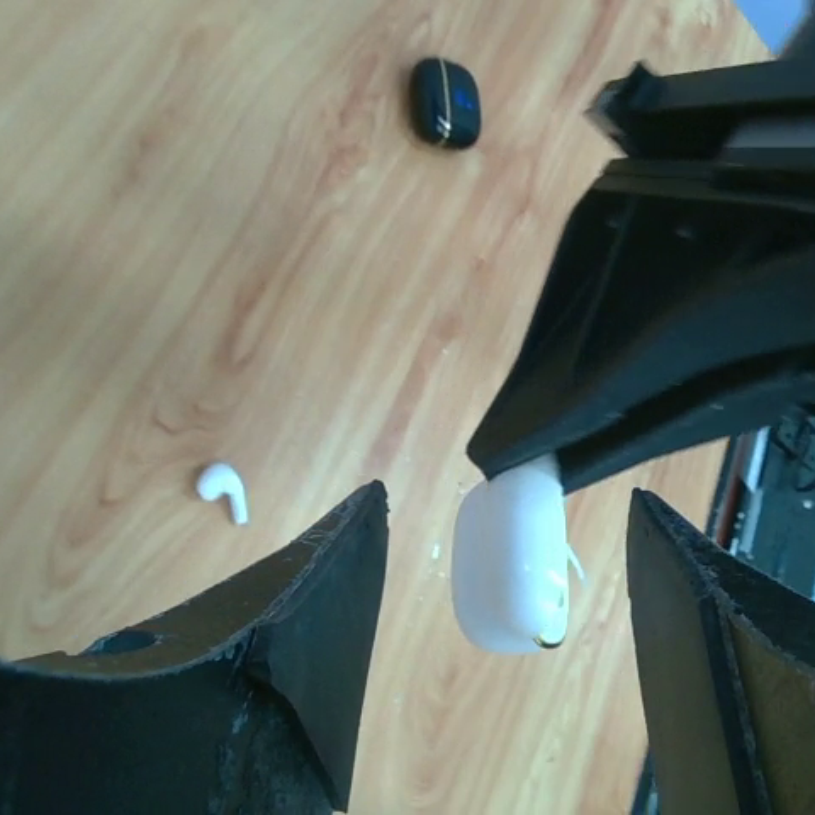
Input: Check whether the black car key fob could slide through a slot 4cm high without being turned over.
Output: Yep.
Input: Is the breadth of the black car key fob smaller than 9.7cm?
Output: Yep.
